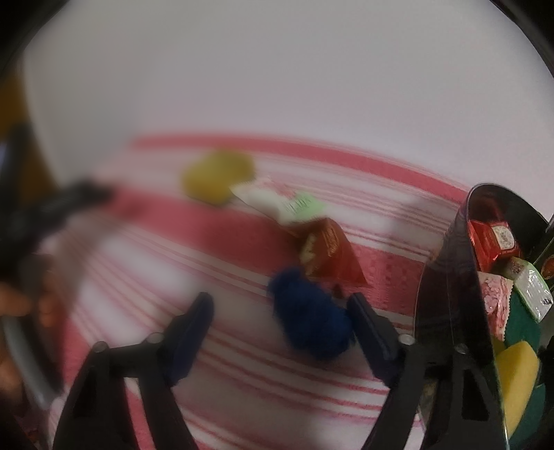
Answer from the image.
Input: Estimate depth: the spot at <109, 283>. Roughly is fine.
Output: about 14 cm
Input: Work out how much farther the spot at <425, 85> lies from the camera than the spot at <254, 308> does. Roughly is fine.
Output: about 5 cm
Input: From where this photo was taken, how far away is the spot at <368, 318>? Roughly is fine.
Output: about 8 cm
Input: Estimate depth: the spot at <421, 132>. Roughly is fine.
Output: about 23 cm
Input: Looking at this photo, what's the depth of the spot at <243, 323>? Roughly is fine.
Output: about 12 cm
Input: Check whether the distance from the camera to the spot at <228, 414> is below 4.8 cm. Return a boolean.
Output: false
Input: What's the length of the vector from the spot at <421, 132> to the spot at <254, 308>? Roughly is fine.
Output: about 32 cm
